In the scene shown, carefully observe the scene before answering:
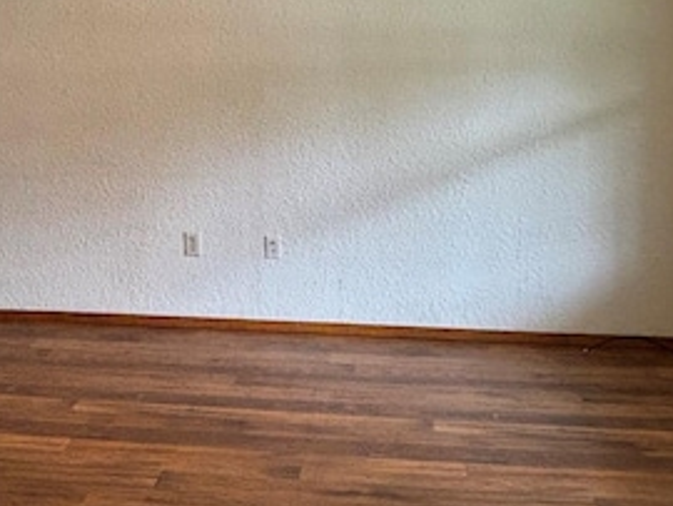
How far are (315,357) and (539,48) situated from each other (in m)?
1.67

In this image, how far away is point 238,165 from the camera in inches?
192

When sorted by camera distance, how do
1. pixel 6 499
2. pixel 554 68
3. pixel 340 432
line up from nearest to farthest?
pixel 6 499, pixel 340 432, pixel 554 68

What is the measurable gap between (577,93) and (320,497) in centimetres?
232

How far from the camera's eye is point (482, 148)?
482cm

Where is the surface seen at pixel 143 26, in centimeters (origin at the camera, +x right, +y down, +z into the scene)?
(-89, -105, 477)

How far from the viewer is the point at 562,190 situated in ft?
15.9

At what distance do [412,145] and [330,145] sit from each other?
367 millimetres

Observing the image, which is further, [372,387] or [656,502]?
[372,387]

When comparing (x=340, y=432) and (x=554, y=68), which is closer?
(x=340, y=432)

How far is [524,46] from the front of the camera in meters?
4.73

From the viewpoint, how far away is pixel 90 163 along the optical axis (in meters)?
4.91

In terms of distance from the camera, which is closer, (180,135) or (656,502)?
(656,502)

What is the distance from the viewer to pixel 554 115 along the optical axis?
478 cm

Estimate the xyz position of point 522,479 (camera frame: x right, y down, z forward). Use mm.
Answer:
(567, 703, 3500)

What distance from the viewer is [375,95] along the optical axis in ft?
15.7

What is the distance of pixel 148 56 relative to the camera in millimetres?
4800

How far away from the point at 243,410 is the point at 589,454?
47.7 inches

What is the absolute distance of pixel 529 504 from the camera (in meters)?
3.32

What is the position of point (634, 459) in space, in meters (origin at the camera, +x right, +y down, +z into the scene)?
(0.95, 0.66, 3.69)

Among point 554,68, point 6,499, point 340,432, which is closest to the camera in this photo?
point 6,499

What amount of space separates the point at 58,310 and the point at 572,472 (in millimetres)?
2610

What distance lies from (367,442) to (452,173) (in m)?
1.55
